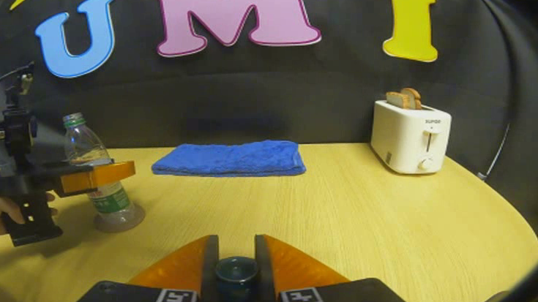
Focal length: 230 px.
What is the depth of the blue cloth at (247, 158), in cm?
58.2
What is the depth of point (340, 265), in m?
0.239
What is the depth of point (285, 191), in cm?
43.6
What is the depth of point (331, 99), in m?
0.554
